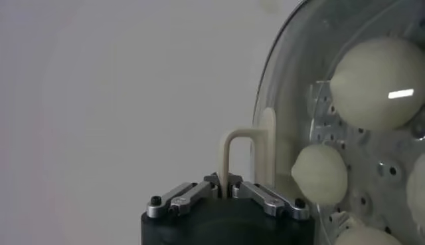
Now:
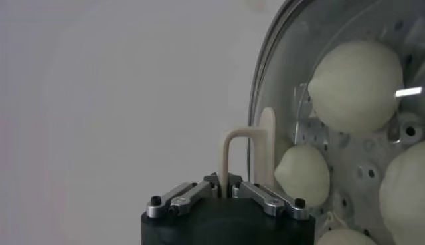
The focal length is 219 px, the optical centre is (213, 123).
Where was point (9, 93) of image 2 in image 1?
[32, 93]
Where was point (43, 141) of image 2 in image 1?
[63, 139]
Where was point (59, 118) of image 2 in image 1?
[78, 117]
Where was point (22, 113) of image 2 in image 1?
[43, 112]
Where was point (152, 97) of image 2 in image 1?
[167, 97]
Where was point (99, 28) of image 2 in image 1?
[116, 30]
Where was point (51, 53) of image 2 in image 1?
[71, 54]
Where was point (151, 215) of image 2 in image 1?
on the gripper
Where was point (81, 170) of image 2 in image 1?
[98, 167]
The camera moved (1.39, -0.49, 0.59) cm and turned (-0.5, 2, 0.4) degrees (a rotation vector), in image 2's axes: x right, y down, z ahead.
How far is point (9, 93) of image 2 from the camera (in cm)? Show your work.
Same point in image 1: (32, 93)
Lens distortion: small
Without the rotation = (32, 93) rotated by (0.5, -2, -0.4) degrees = (18, 91)
Shift in x = 18 − 9 = 9 px, too small to triangulate
Depth ≈ 45.4 cm
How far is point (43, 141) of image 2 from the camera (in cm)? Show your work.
Same point in image 1: (63, 139)
Lens distortion: small
Without the rotation = (63, 139) rotated by (0.5, -2, -0.4) degrees = (52, 139)
Shift in x = 52 − 43 = 9 px, too small to triangulate
Depth ≈ 45.8 cm
